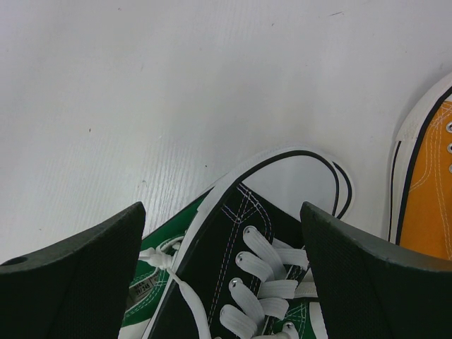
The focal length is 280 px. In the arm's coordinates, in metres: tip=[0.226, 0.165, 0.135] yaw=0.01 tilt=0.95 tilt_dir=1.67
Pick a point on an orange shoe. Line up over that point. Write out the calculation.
Orange shoe: pixel (421, 174)
Going straight down, the gripper lands at: (229, 205)
Error right in the picture ≈ 0.152 m
Error up in the picture ≈ 0.021 m
Picture right, in the arm's axes = (cos(yaw), sin(yaw)) = (cos(0.01), sin(0.01)) = (1.000, 0.010)
Picture up, in the arm's axes = (-sin(yaw), cos(yaw)) = (-0.010, 1.000)
Move = error right × picture right + error up × picture up = 0.152 × (1.000, 0.010) + 0.021 × (-0.010, 1.000) = (0.152, 0.023) m
Target = tip + move = (0.226, 0.165) + (0.152, 0.023) = (0.378, 0.188) m
Length of the move = √(0.152² + 0.023²) = 0.154 m
Lined up already (within 0.02 m)? 0.154 ≥ 0.02, so no
